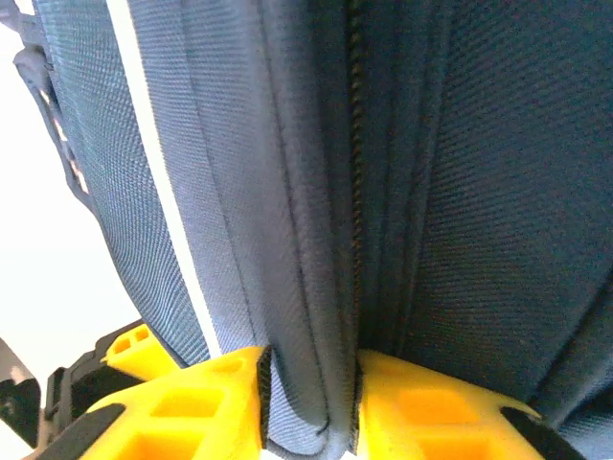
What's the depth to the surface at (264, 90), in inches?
2.4 inches from the camera.
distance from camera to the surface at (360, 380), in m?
The depth is 0.077 metres.
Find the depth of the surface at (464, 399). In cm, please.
The surface at (464, 399) sits about 6.6 centimetres away.
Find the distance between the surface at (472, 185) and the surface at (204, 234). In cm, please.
About 6.6 centimetres, straight-line.
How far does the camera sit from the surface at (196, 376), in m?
Looks like 0.074 metres.
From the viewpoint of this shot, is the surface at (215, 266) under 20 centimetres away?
yes
